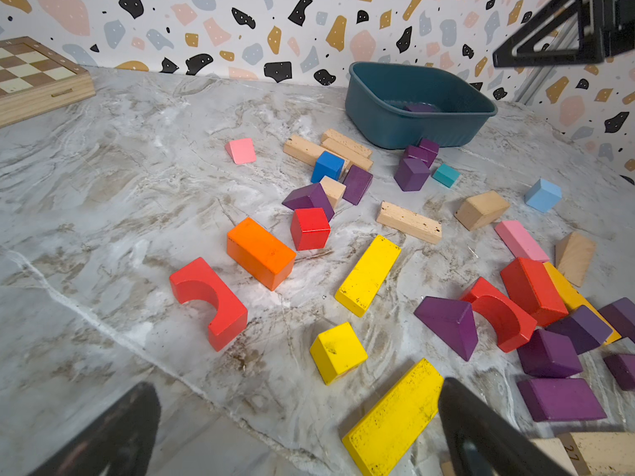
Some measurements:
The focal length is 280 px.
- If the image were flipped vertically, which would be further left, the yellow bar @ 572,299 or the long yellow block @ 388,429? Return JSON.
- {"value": "the long yellow block"}
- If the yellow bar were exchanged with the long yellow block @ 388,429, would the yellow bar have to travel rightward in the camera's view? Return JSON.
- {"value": "no"}
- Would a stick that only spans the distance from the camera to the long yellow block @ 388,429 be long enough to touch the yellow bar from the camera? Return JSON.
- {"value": "no"}
